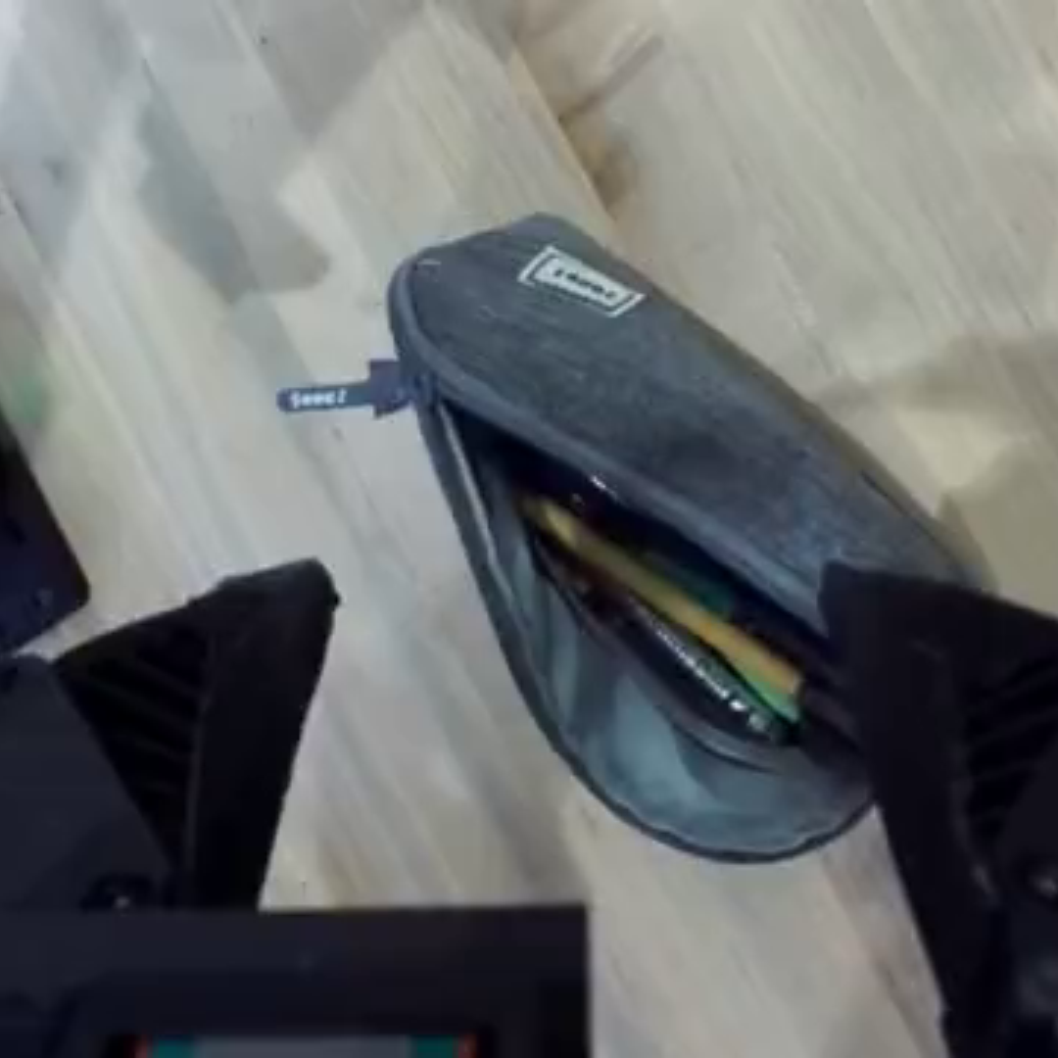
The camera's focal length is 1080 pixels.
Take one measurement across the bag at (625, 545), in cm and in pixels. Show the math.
Physical span ≈ 12.7 cm
Endpoints: (508, 663), (787, 385)
Span in the image = √((787 - 508)² + (663 - 385)²) = 394 px
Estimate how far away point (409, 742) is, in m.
0.441
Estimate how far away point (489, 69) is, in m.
0.392
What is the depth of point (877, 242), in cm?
35.5
